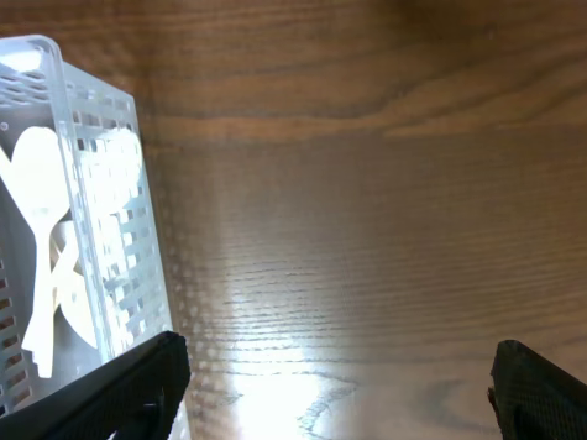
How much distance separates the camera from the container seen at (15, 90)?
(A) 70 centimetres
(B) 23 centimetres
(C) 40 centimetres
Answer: B
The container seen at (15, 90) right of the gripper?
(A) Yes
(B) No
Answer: B
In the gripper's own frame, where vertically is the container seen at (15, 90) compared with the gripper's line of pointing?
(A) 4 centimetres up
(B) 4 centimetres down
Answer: A
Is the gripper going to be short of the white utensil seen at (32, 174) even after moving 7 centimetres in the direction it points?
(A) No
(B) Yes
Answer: B
